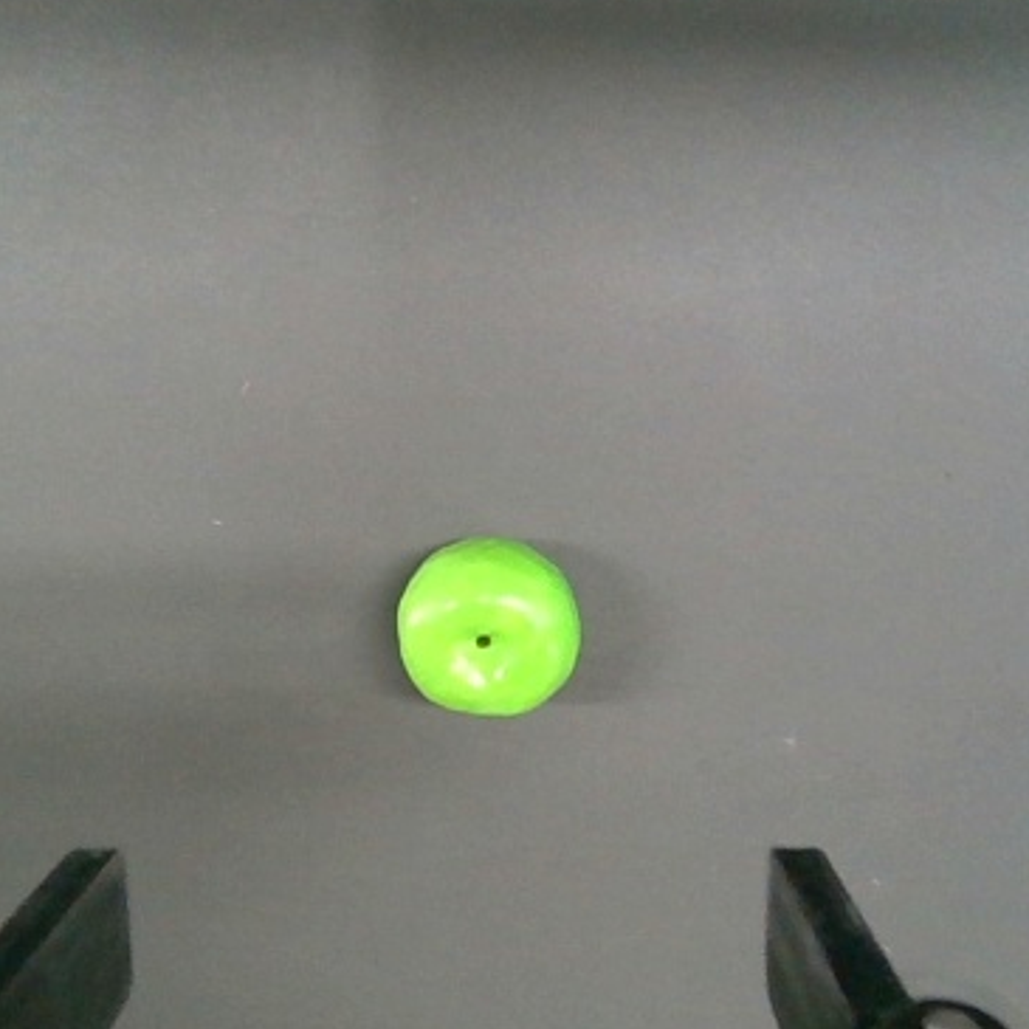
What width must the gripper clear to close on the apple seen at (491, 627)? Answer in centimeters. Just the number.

7.9

